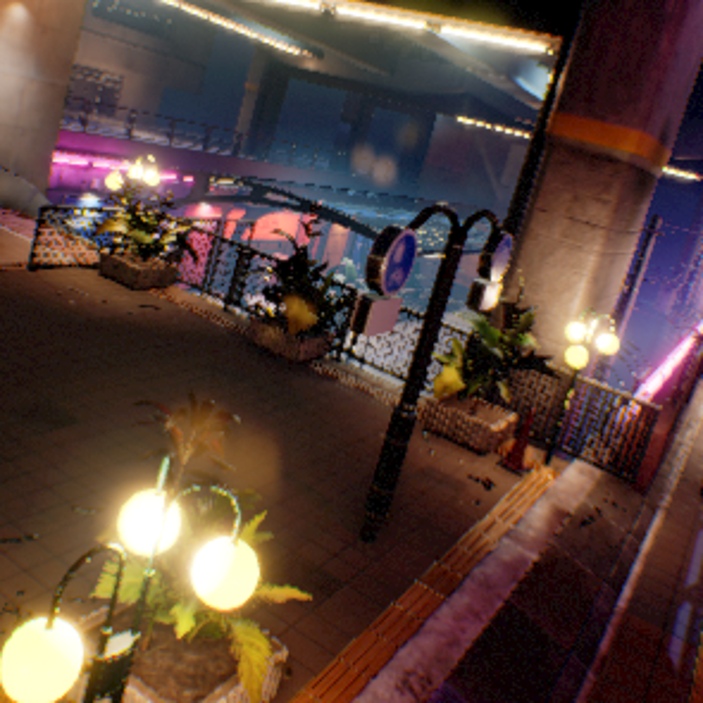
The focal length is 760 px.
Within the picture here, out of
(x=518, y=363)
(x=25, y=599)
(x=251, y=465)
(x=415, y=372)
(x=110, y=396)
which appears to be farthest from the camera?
(x=518, y=363)

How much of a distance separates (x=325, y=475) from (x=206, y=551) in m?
5.63

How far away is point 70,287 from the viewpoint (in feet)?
42.4

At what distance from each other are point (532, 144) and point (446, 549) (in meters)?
7.52

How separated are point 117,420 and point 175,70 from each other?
5665cm

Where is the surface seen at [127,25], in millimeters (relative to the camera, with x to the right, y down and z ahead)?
(-16932, -24667, 54009)

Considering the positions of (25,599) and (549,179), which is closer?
(25,599)

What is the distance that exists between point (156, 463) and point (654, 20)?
9.26 metres

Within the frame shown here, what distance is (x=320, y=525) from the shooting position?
7910mm

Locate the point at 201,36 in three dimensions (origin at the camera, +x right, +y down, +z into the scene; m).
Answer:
(-12.53, -26.21, 59.82)

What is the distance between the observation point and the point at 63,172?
28564mm

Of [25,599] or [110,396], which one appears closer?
[25,599]

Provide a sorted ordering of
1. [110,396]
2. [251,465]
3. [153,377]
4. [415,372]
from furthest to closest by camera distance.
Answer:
[153,377], [110,396], [251,465], [415,372]

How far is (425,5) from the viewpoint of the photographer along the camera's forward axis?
13.3 metres

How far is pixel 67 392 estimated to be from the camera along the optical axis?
29.8 feet

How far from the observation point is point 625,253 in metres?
13.5

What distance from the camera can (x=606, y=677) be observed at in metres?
7.26

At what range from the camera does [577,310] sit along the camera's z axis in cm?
1212

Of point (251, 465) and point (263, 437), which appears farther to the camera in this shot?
point (263, 437)

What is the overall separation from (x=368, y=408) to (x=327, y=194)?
22.7 m

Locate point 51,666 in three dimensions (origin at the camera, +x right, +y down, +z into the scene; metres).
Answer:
(-1.06, 1.08, 2.83)

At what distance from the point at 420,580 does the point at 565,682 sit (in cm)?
145

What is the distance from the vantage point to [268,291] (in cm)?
1290
